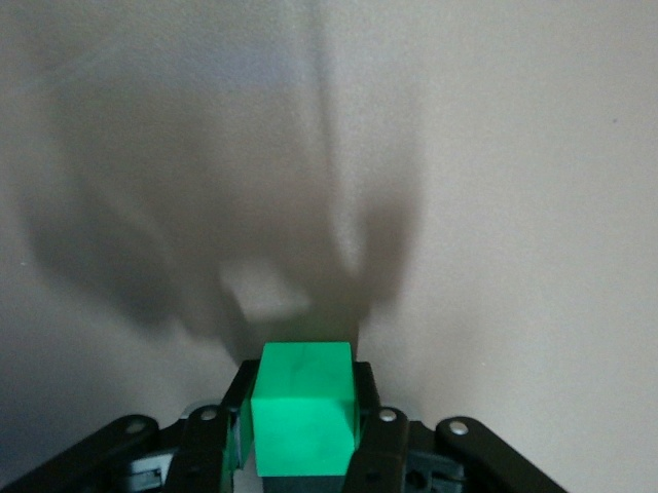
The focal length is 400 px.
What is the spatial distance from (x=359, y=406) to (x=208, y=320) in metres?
0.063

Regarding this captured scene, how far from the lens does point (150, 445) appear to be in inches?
4.24

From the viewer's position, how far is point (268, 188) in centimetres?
13.0

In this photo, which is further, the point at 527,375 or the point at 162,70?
the point at 527,375

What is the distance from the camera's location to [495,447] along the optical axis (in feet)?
0.333

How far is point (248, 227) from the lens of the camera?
5.28 inches

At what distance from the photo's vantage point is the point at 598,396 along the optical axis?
0.176 m

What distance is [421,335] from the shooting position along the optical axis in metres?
0.157

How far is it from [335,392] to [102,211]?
0.317 ft

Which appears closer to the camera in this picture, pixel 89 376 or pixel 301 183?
pixel 301 183

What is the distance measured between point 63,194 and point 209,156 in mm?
48

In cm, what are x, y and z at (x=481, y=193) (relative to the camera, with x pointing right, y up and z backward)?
(5.1, 2.0, -13.6)

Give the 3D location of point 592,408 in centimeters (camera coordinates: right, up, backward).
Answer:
(11.7, -7.1, -17.8)

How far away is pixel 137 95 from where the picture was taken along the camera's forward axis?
11.8cm

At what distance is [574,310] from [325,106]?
12.6 centimetres

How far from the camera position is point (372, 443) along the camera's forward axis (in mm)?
99

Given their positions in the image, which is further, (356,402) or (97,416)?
(97,416)
